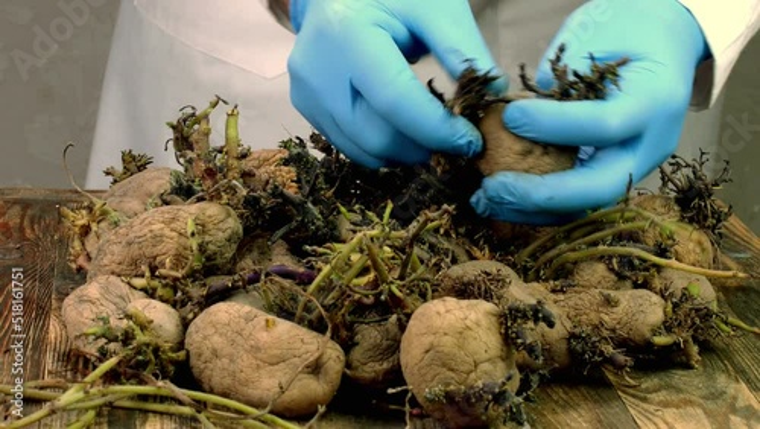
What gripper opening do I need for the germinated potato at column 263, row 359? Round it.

5 cm.

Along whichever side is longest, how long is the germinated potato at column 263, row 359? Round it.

8 cm.

